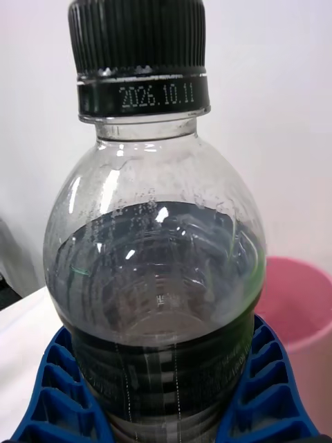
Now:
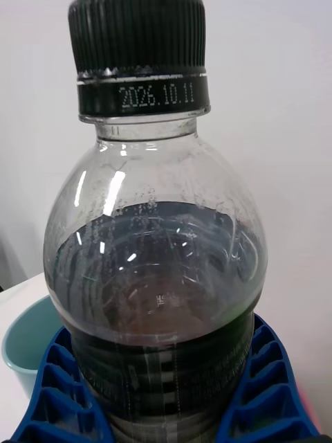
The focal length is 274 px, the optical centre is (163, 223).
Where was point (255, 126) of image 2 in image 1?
[262, 86]
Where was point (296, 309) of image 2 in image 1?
[311, 231]
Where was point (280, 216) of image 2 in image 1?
[289, 154]
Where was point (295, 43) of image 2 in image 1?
[286, 18]
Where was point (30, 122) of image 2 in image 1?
[61, 126]
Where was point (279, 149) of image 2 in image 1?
[282, 100]
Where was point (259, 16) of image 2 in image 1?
[257, 3]
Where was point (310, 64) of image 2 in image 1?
[298, 31]
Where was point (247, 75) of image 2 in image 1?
[251, 48]
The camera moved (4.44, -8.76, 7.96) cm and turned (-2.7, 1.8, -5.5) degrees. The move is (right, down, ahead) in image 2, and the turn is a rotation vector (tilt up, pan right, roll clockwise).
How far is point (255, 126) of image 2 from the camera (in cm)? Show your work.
In image 1: (262, 86)
Lens distortion: small
With the camera's turn undone = (262, 86) rotated by (2.7, -1.8, 5.5) degrees = (268, 81)
Parallax in y = 81 - 126 = -45 px
Pixels from centre = 81 - 223 = -142 px
Depth = (focal length * move down - pixels from centre * move ahead) / parallax = (274 * (-8.76) - (-142) * 7.96) / (-45) = (-2400.24 - (-1130.32)) / (-45) = -1269.92 / (-45) = 28.2 cm
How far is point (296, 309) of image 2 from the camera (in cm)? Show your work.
In image 1: (311, 231)
Lens distortion: small
With the camera's turn undone = (311, 231) rotated by (2.7, -1.8, 5.5) degrees = (299, 232)
Parallax in y = 232 - 309 = -77 px
Pixels from centre = 232 - 223 = 9 px
Depth = (focal length * move down - pixels from centre * move ahead) / parallax = (274 * (-8.76) - 9 * 7.96) / (-77) = (-2400.24 - 71.64) / (-77) = -2471.88 / (-77) = 32.1 cm
